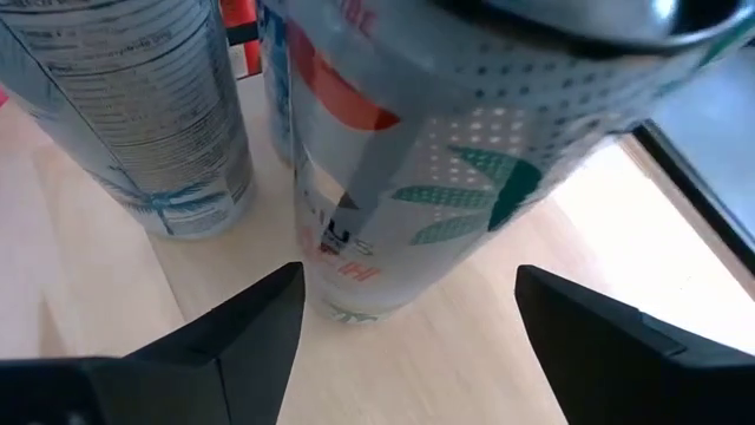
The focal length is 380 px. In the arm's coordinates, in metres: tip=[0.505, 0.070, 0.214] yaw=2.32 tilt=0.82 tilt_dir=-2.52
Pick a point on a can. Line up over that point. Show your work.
Can: pixel (116, 66)
Going straight down, the gripper lands at: (386, 320)
Gap right in the image ≈ -0.074 m
Gap up in the image ≈ 0.032 m
Image right, in the arm's axes = (cos(yaw), sin(yaw)) = (cos(2.32), sin(2.32)) = (-0.681, 0.732)
Image up, in the arm's axes = (-sin(yaw), cos(yaw)) = (-0.732, -0.681)
Move = gap right × image right + gap up × image up = -0.074 × (-0.681, 0.732) + 0.032 × (-0.732, -0.681) = (0.027, -0.076) m
New position = tip + move = (0.505, 0.070) + (0.027, -0.076) = (0.532, -0.006) m
Length of the move = √(0.027² + (-0.076)²) = 0.081 m
Lined up to begin with (within 0.02 m)? 0.081 ≥ 0.02, so no
